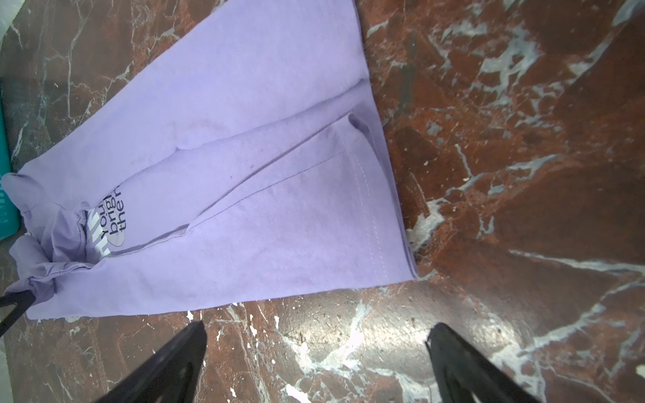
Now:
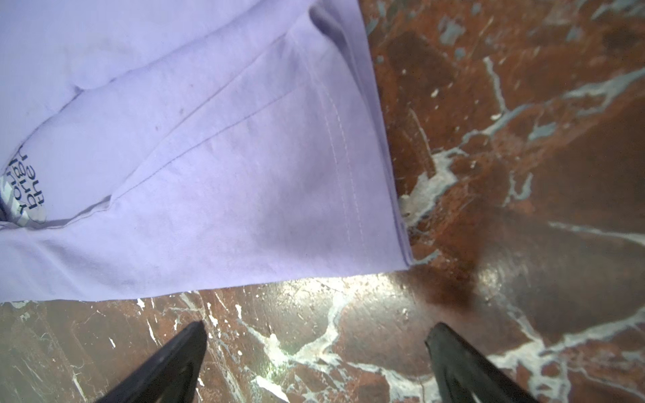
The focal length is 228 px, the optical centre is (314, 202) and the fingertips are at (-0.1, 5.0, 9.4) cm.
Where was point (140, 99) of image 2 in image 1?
[221, 157]
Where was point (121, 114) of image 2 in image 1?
[205, 166]
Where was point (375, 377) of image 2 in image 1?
[390, 381]
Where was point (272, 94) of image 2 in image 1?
[319, 159]
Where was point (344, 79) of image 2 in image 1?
[368, 153]
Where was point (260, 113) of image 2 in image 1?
[309, 170]
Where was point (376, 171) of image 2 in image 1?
[390, 211]
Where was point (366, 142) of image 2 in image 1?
[383, 192]
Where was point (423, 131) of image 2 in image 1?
[419, 186]
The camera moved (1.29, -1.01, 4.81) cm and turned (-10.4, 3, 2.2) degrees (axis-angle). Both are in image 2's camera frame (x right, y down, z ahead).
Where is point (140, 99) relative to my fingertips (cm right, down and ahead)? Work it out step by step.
Match in image 1: (221, 157)
Lens distortion: small
Corrected for the turn = (221, 157) rotated by (10.4, -3, -2.2) degrees = (199, 114)
Disparity in x = 199 - 140 = 59 px
Pixels from centre = 199 - 314 = -115 px
Depth = (focal length * move right - pixels from centre * move ahead) / disparity = (228 * 1.29 - (-115) * 4.81) / 59 = (294.12 - (-553.15)) / 59 = 847.27 / 59 = 14.4 cm
Right of the camera: about -11.0 cm
Down from the camera: about -6.1 cm
Offset = (right, down, depth) - fingertips = (-11.0, -6.1, 14.4) - (-0.1, 5.0, 9.4) = (-10.9, -11.1, 5.0) cm
Would closing now pinch that exact spot? no
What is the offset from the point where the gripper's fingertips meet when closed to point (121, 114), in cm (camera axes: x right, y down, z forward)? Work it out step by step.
Match in image 1: (205, 166)
Lens distortion: small
Corrected for the turn = (205, 166) rotated by (10.4, -3, -2.2) degrees = (182, 125)
Disparity in x = 182 - 121 = 61 px
Pixels from centre = 182 - 314 = -132 px
Depth = (focal length * move right - pixels from centre * move ahead) / disparity = (228 * 1.29 - (-132) * 4.81) / 61 = (294.12 - (-634.92)) / 61 = 929.04 / 61 = 15.2 cm
Right of the camera: about -13.0 cm
Down from the camera: about -5.6 cm
Offset = (right, down, depth) - fingertips = (-13.0, -5.6, 15.2) - (-0.1, 5.0, 9.4) = (-12.9, -10.6, 5.8) cm
Would closing now pinch that exact spot? no
